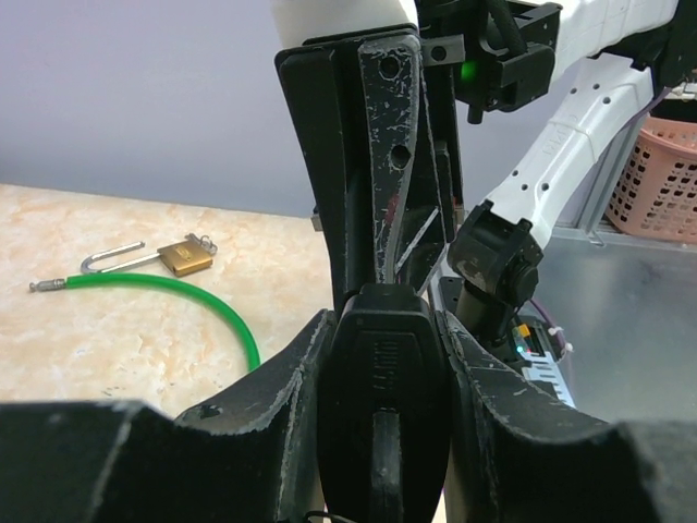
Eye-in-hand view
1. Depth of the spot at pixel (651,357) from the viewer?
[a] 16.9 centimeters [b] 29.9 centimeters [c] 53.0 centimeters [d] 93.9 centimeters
[c] 53.0 centimeters
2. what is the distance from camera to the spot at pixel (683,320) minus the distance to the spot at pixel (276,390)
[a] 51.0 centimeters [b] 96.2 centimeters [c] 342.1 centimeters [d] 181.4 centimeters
[a] 51.0 centimeters
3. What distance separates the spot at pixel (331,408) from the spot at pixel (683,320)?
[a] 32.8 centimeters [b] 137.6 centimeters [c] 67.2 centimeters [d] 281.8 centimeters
[c] 67.2 centimeters
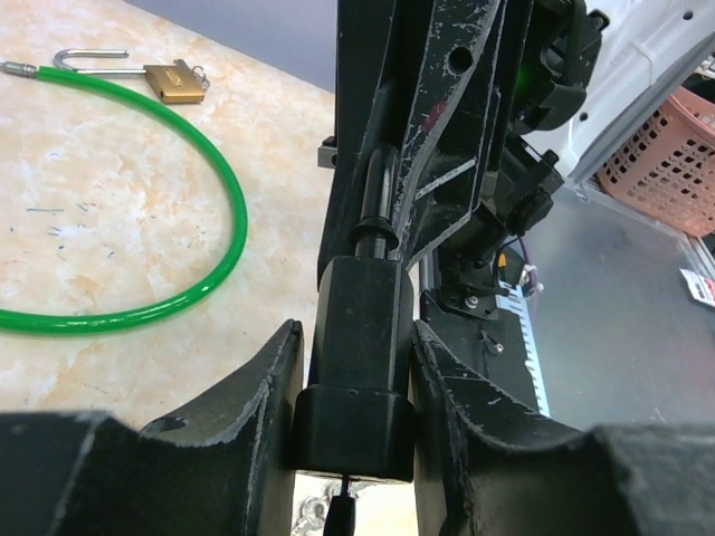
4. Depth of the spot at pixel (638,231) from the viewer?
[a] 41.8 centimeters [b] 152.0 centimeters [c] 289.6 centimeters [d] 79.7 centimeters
[d] 79.7 centimeters
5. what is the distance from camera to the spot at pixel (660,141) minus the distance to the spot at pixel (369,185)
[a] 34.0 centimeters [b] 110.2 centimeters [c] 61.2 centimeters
[c] 61.2 centimeters
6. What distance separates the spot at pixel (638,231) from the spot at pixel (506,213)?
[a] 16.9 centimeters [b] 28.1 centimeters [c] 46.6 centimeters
[c] 46.6 centimeters
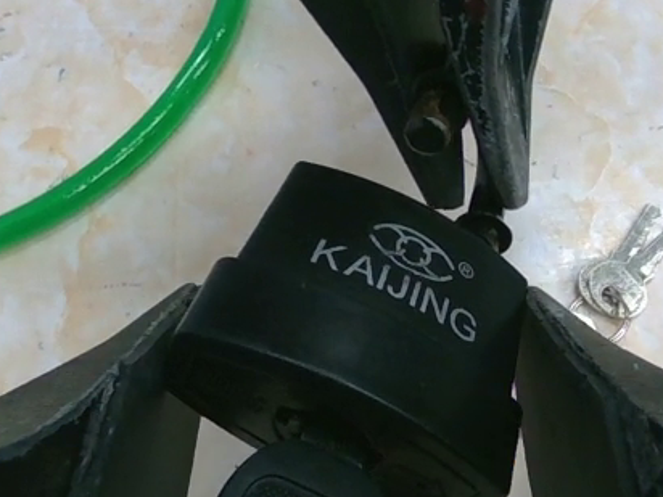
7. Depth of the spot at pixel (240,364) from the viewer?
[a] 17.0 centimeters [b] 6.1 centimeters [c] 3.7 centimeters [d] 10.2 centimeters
[d] 10.2 centimeters
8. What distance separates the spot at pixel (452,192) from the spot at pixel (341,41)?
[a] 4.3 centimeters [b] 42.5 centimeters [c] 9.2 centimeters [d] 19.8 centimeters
[a] 4.3 centimeters
